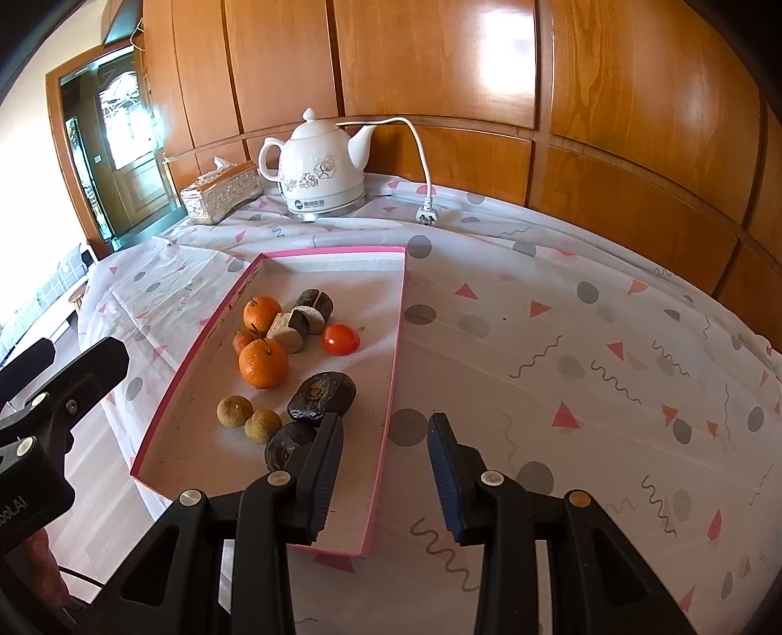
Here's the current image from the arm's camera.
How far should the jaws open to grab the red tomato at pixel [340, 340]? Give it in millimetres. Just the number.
31
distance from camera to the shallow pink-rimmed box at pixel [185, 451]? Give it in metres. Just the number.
0.199
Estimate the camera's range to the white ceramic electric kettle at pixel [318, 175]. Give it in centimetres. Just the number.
42.3
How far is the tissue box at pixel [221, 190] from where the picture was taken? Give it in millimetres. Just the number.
535
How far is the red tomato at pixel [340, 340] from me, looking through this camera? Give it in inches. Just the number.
9.6
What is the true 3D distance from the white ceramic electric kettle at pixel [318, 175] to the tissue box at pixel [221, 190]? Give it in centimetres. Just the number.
28.8
